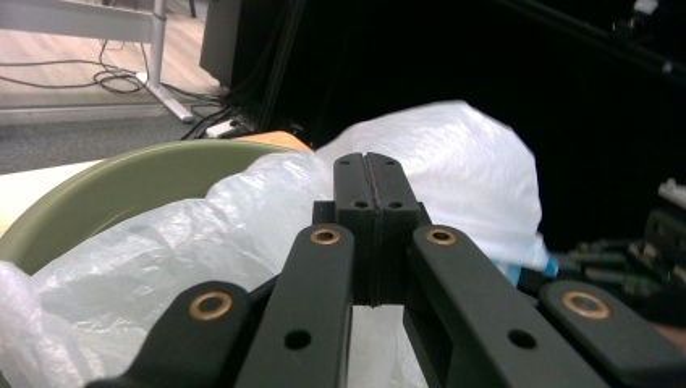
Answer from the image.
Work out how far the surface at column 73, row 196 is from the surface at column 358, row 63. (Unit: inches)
56 in
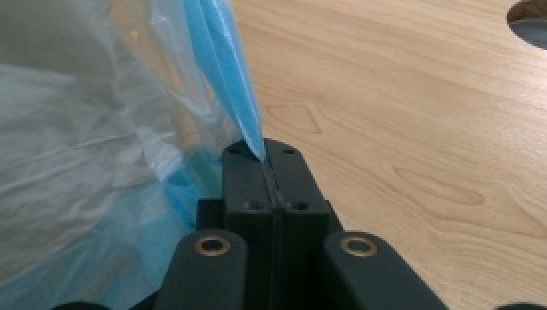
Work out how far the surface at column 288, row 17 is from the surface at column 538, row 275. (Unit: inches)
7 in
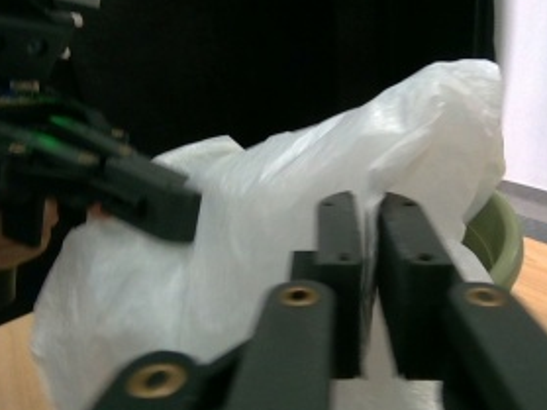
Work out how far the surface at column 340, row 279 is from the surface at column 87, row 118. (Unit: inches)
7 in
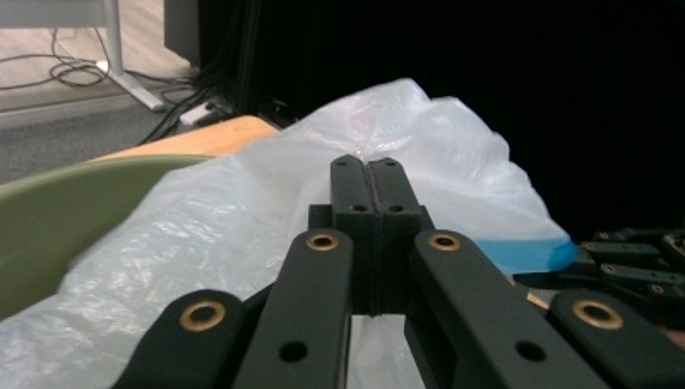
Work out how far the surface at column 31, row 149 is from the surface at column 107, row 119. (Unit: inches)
13 in
